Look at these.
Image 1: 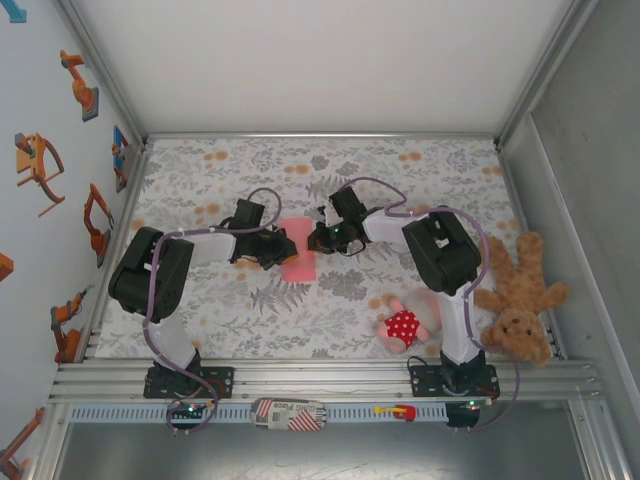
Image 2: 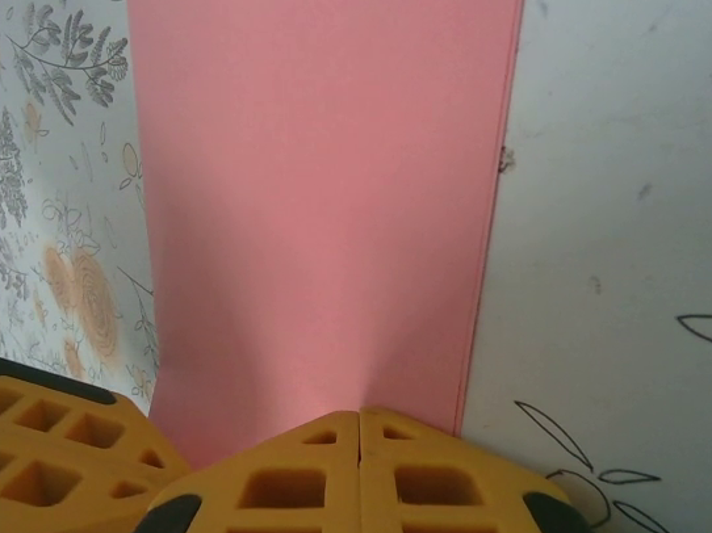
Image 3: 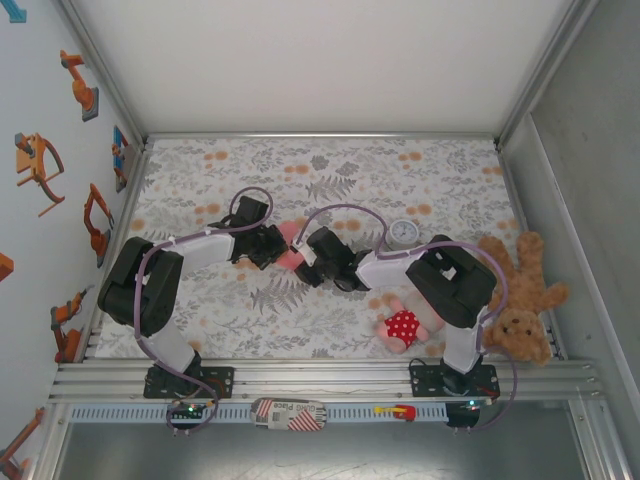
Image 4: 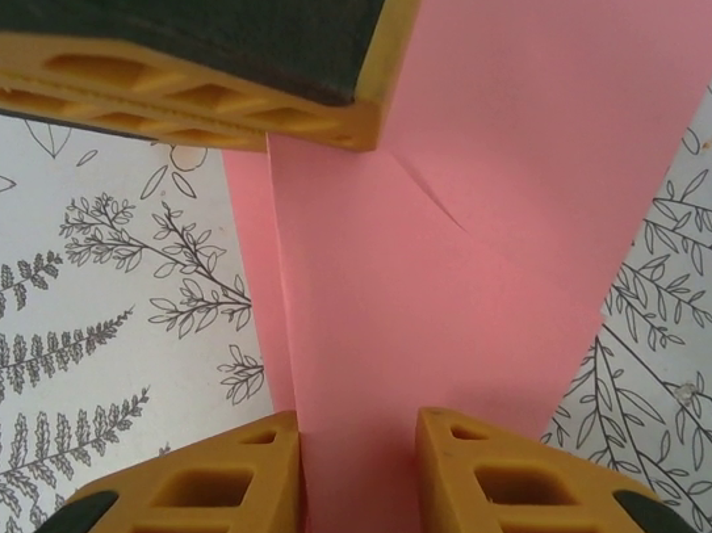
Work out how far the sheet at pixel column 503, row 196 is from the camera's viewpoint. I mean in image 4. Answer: 108 mm.
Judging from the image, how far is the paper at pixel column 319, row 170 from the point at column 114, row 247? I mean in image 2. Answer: 90 mm.
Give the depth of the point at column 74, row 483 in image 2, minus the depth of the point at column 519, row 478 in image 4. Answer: 20 mm.
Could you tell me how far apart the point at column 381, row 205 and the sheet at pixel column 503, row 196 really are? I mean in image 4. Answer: 26 mm.
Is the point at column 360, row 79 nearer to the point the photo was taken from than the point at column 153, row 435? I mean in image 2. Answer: Yep.
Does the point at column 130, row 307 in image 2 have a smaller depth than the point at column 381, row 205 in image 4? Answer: Nope.
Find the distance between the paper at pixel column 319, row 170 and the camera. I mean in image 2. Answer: 77 mm.
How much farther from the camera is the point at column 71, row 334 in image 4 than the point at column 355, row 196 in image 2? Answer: 42 mm.
